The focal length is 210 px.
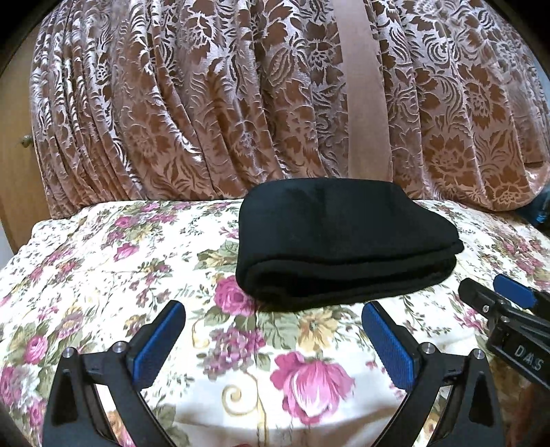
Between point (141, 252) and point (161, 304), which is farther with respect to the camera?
point (141, 252)

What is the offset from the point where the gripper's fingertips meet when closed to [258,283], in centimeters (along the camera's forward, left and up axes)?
(5.1, 1.3, -0.3)

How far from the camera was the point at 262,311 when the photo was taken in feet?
0.675

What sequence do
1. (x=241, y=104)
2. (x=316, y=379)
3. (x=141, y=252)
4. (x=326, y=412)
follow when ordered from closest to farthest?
(x=326, y=412) < (x=316, y=379) < (x=141, y=252) < (x=241, y=104)

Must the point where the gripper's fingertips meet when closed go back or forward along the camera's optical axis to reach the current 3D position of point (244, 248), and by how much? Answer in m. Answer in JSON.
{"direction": "forward", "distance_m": 0.060}

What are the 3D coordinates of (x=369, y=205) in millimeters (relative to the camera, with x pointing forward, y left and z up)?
(280, -139, 50)

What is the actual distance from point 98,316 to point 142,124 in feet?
1.412

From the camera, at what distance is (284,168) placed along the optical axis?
495mm

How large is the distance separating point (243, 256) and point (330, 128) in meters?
0.431

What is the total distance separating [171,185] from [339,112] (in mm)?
459

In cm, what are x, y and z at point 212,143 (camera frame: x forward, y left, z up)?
(43.4, 13.9, 21.9)

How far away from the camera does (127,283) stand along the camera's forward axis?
0.242 metres

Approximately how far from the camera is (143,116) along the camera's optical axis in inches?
14.34

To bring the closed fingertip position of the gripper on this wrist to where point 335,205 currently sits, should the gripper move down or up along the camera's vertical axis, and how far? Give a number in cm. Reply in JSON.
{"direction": "up", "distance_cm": 8.2}

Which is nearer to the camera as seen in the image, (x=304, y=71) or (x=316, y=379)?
(x=316, y=379)

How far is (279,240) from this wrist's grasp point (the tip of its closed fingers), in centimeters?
7.2

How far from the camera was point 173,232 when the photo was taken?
360 millimetres

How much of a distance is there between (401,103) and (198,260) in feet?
1.794

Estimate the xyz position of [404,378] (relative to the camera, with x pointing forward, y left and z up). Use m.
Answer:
(0.055, -0.050, -0.053)

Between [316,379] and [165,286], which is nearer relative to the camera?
[316,379]

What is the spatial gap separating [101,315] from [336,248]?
29.2 centimetres

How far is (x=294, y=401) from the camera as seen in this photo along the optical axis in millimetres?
121

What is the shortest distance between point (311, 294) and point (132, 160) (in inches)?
22.36

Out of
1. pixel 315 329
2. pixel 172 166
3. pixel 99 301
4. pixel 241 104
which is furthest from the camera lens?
pixel 172 166

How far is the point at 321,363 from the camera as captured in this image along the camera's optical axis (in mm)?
149

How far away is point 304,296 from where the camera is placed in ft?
0.643

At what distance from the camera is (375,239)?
0.212m
